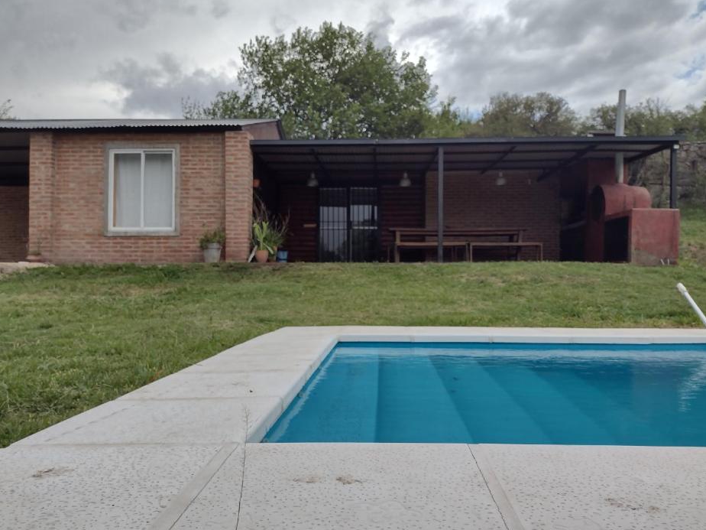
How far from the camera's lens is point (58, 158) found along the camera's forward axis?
38.1ft

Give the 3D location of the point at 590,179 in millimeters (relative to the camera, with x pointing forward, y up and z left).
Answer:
(13403, 2065, -5725)

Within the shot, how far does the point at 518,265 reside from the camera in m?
10.6

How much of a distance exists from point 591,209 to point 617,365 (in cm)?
895

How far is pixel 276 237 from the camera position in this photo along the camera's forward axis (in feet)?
40.0

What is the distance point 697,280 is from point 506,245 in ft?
12.4

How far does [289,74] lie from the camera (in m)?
29.6

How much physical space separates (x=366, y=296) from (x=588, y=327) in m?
3.29

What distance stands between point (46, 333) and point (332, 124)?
23.6m

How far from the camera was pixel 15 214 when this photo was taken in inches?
584

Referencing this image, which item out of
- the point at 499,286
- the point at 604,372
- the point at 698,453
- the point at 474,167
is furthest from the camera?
the point at 474,167

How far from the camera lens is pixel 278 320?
23.6 feet

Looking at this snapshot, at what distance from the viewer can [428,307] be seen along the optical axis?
8.05 metres

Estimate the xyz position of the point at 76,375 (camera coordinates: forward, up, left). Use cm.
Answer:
(375, -74, 186)

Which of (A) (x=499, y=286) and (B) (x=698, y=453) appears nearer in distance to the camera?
(B) (x=698, y=453)

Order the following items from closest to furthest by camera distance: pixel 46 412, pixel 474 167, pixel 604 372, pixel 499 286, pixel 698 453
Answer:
pixel 698 453
pixel 46 412
pixel 604 372
pixel 499 286
pixel 474 167

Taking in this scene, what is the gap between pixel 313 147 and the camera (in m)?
12.0

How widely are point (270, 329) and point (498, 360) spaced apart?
9.07 ft

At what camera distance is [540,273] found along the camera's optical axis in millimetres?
9812

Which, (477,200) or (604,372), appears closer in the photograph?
(604,372)

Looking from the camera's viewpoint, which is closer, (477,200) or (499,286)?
(499,286)

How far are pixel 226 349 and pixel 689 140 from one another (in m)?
25.8

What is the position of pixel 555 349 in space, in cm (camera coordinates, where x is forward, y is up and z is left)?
(558, -85, -203)
